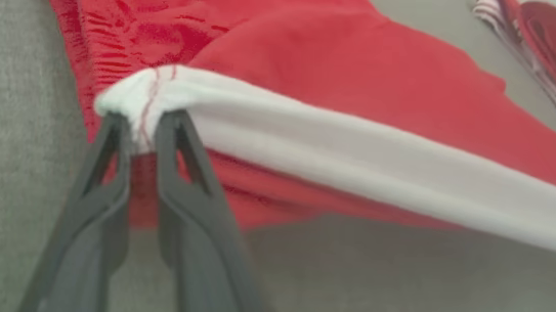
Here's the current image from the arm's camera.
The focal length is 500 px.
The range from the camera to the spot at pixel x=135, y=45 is 16.8 cm.
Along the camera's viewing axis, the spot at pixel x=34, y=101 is 15.5 cm out.
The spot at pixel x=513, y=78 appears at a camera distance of 44.8 cm.
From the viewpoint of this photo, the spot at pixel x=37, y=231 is 13.8 cm away.
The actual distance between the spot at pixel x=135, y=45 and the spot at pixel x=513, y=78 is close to 36.4 cm.
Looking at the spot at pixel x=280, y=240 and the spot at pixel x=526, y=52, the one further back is the spot at pixel x=526, y=52.
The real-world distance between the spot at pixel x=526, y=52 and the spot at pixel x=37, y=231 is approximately 46.0 cm.
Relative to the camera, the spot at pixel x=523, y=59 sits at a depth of 48.8 cm.
